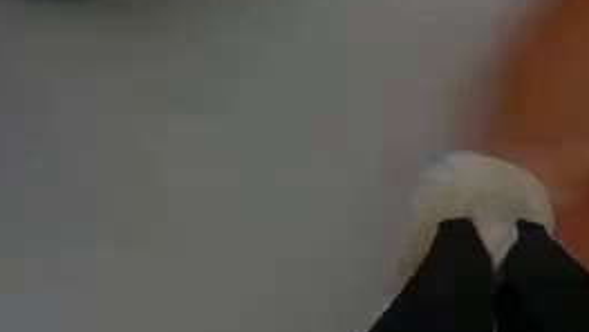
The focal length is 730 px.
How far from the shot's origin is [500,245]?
9.3 centimetres

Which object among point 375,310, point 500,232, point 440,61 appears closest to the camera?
point 500,232

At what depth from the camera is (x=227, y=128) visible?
0.237 metres

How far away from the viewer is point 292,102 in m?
0.240

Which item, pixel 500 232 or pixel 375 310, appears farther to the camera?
pixel 375 310

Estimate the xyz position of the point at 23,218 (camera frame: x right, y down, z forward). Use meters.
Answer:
(-0.077, 0.015, 0.227)

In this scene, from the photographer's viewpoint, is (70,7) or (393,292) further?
(70,7)

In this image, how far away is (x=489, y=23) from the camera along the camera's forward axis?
251mm

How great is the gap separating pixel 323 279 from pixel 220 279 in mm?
30

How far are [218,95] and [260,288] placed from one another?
0.064 meters

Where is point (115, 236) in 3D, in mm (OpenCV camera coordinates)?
(-51, 20, 225)

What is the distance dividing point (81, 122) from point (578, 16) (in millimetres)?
171

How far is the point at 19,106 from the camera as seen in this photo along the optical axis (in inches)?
9.44

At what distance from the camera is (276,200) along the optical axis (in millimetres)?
228

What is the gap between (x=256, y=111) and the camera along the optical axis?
9.41 inches

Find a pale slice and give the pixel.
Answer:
(484, 196)

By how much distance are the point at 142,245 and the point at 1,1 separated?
0.315 feet

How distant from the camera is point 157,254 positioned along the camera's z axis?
0.223 meters
